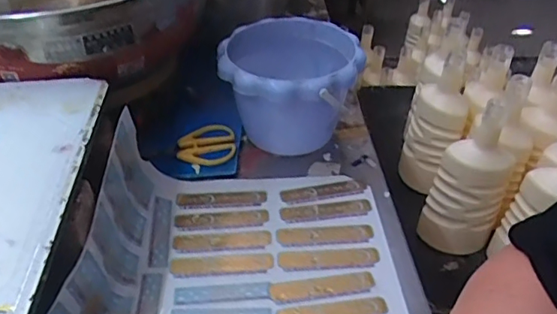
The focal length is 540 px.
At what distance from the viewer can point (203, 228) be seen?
1.730 feet

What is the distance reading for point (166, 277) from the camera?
0.48 meters

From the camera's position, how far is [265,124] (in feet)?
1.99

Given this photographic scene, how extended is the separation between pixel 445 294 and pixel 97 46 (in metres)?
0.58

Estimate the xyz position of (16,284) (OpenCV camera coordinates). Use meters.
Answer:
(-0.156, 0.075, 0.317)

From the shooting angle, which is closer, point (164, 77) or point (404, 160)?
point (164, 77)

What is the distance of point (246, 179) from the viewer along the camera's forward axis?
1.903 feet

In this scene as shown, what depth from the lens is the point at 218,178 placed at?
580 millimetres

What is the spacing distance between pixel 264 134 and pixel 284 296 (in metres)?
0.22

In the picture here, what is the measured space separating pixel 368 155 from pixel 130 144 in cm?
26.7

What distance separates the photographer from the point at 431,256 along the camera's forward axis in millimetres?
840

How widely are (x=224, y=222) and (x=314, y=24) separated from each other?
10.28 inches

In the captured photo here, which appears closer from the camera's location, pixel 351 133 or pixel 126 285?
pixel 126 285

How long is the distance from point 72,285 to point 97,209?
0.206 feet

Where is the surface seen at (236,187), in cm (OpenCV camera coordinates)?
(-4.4, 3.2, 57.0)

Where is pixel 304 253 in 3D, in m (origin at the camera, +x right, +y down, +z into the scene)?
(0.024, 0.091, 0.503)

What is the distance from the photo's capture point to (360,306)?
1.490ft

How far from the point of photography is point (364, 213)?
1.776 feet

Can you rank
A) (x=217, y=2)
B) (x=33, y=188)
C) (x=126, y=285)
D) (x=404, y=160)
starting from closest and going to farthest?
(x=33, y=188) < (x=126, y=285) < (x=217, y=2) < (x=404, y=160)

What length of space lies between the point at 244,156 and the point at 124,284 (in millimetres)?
198

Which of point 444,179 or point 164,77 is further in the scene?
point 444,179

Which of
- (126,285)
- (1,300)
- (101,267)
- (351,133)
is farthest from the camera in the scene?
(351,133)

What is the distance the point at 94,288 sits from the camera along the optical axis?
1.362 ft
